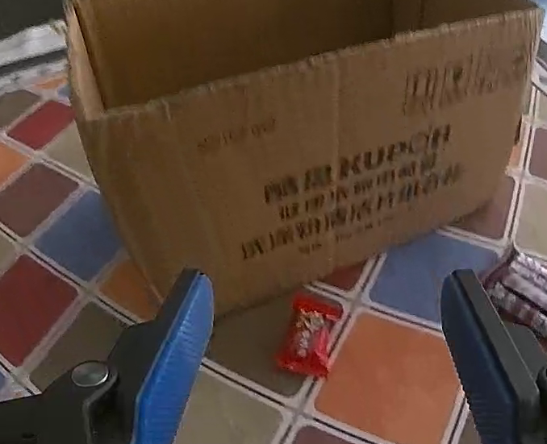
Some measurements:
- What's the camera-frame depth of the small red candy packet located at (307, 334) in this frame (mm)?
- 257 mm
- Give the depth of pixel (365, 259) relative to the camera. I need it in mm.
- 296 mm
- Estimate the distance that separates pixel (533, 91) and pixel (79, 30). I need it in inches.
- 15.4 in
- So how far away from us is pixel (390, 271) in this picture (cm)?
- 29.5 cm
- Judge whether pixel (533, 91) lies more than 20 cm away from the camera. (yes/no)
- yes
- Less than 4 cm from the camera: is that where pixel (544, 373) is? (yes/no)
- no
